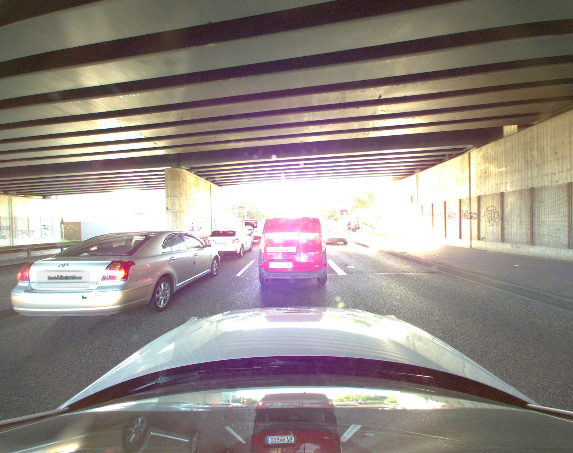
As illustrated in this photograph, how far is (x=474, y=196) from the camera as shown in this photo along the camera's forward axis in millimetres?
10057

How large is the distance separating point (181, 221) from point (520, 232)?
51.2ft

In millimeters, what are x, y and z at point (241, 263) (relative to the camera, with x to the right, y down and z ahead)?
(-1979, 1529, 8570)

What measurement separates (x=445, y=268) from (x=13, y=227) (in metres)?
33.5

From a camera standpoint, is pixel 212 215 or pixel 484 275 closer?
pixel 484 275

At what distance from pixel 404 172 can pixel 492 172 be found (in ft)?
25.5

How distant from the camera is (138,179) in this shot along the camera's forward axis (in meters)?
17.0

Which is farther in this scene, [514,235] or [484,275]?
[514,235]

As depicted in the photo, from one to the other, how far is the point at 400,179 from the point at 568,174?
1247 centimetres

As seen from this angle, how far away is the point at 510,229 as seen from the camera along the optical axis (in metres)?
8.34

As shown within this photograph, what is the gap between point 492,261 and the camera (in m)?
7.01

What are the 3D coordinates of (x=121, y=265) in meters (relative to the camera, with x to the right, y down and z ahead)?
(-2.56, 0.60, 3.25)

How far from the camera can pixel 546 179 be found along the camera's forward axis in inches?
280

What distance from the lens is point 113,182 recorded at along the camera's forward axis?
17.2 m

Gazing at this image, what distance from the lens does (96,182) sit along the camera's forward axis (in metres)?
17.7

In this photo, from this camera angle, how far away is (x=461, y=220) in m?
10.8

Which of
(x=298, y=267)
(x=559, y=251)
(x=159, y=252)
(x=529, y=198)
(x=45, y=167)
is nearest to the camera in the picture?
(x=159, y=252)

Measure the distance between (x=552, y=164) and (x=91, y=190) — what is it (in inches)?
1249

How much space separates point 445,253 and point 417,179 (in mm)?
7214

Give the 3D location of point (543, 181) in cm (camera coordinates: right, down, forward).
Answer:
(850, -146, 722)

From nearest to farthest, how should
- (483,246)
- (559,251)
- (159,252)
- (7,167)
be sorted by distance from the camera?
(159,252) → (559,251) → (483,246) → (7,167)

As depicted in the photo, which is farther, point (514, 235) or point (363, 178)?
point (363, 178)

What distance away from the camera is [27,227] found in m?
20.9
